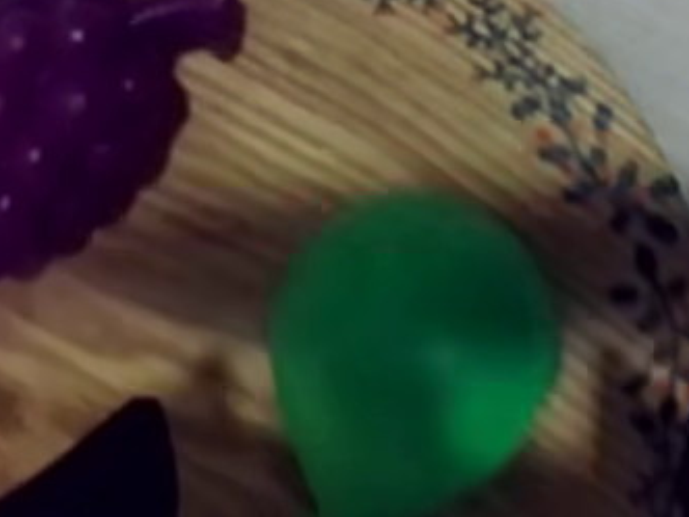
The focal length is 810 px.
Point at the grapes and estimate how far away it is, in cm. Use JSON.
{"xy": [5, 135], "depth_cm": 17.1}
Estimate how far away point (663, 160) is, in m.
0.20
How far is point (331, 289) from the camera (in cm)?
16.5
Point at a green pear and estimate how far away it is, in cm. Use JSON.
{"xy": [411, 364], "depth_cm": 15.8}
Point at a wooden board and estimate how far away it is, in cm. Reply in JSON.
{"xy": [287, 125], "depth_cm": 21.8}
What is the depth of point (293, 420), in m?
0.17
